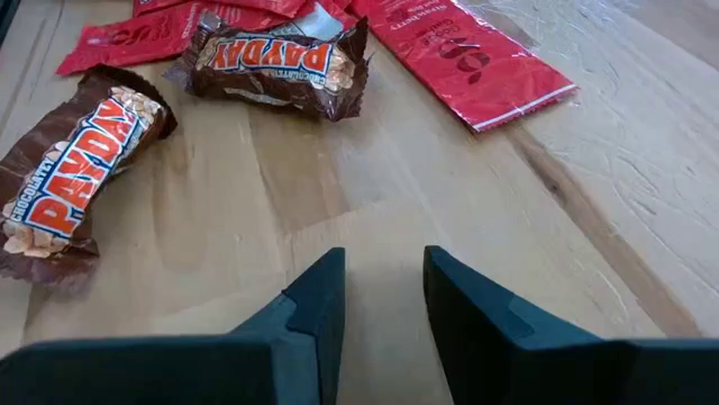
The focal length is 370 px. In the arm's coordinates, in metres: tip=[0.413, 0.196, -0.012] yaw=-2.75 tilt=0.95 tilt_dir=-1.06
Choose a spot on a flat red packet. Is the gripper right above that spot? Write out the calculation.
Flat red packet: at (466, 56)
Spot straight below the gripper: (393, 267)
Gap right in the image ≈ 0.037 m
Gap up in the image ≈ 0.092 m
Image right, in the arm's axes = (cos(yaw), sin(yaw)) = (cos(-2.75), sin(-2.75)) = (-0.924, -0.382)
Image up, in the arm's axes = (-sin(yaw), cos(yaw)) = (0.382, -0.924)
Move = gap right * image right + gap up * image up = 0.037 * (-0.924, -0.382) + 0.092 * (0.382, -0.924) = (0.001, -0.099) m
Target = tip + move = (0.413, 0.196) + (0.001, -0.099) = (0.414, 0.097) m
Length of the move = sqrt(0.001^2 + (-0.099)^2) = 0.099 m
Lined up (within 0.02 m)? 0.099 >= 0.02, so no
